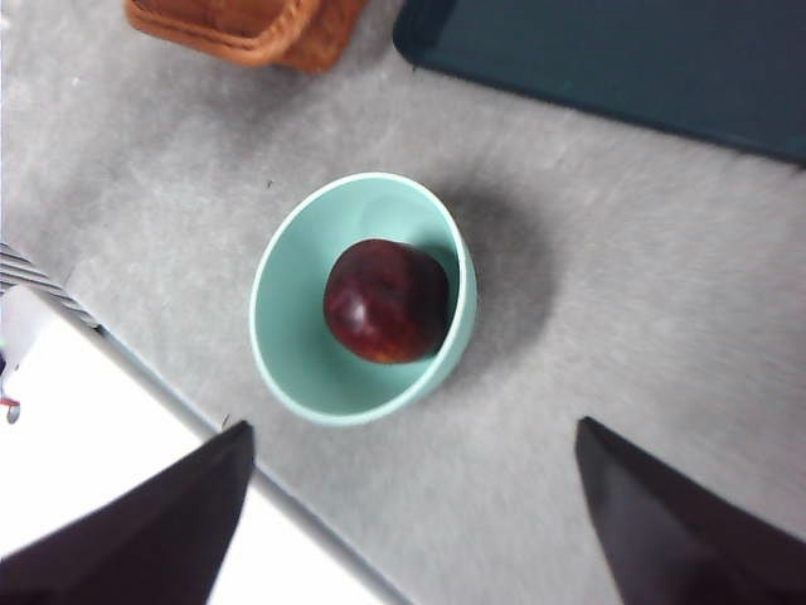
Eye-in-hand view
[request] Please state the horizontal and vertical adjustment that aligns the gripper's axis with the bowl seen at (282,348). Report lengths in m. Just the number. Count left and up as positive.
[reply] (+0.067, -0.055)
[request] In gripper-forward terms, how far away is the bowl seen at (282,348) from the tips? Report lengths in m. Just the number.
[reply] 0.156
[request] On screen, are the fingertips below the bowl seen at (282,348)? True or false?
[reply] true
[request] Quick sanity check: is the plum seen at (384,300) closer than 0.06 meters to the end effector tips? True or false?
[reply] false
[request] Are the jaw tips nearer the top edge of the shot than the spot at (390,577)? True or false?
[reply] true
